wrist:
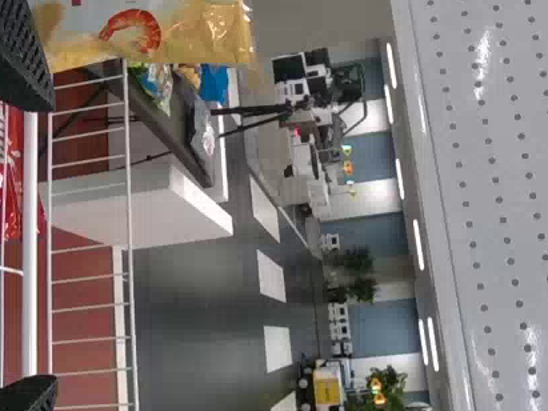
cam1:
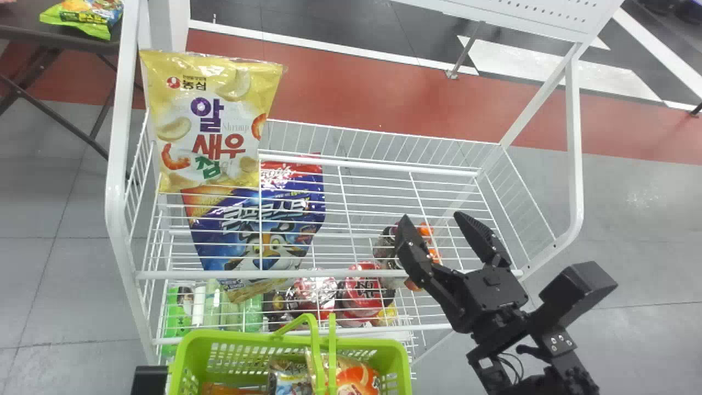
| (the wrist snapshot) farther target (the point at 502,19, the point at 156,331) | The point at 156,331 |
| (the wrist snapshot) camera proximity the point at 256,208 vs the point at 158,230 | The point at 158,230 |
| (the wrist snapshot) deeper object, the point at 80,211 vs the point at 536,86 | The point at 80,211 |
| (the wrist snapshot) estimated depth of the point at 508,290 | 0.38 m |
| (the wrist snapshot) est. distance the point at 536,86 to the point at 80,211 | 1.72 m |
